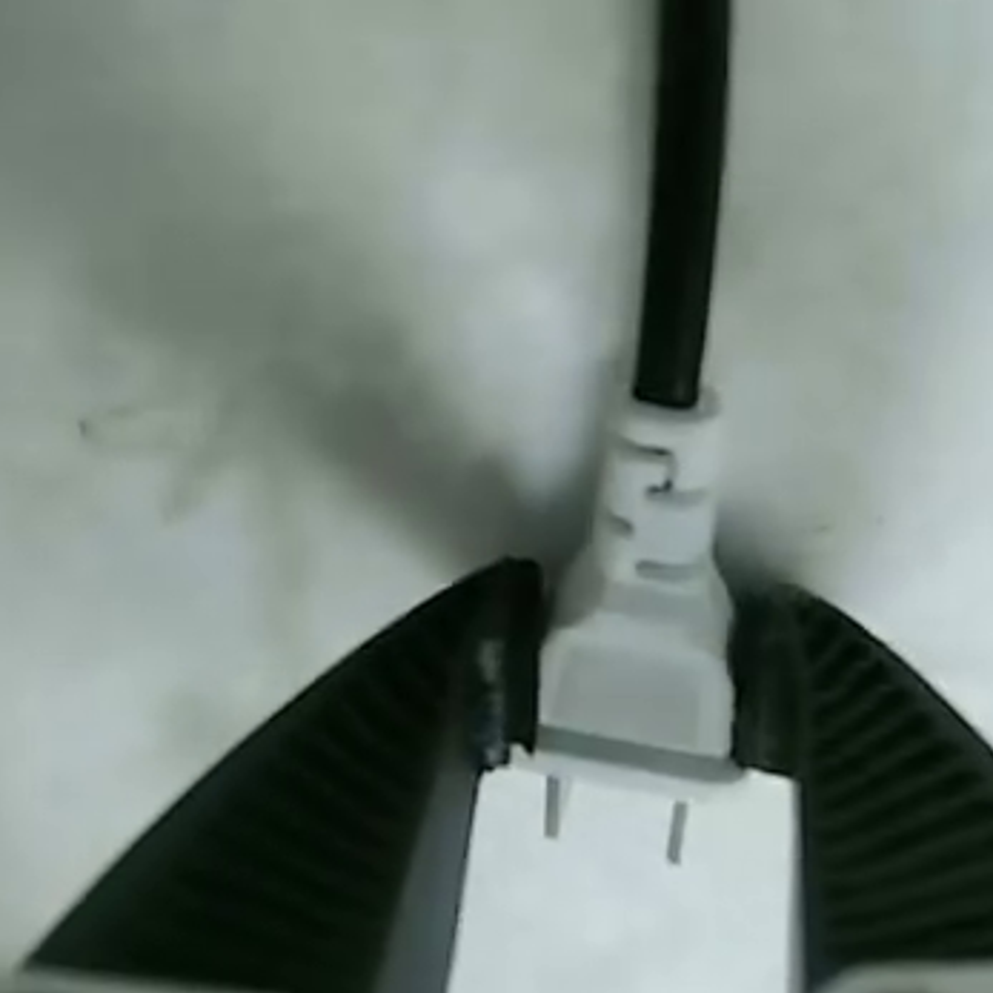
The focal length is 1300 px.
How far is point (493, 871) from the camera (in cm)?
16.6
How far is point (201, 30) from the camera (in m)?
0.101
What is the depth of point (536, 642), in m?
0.127
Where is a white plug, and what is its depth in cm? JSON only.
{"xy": [639, 702], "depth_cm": 12.5}
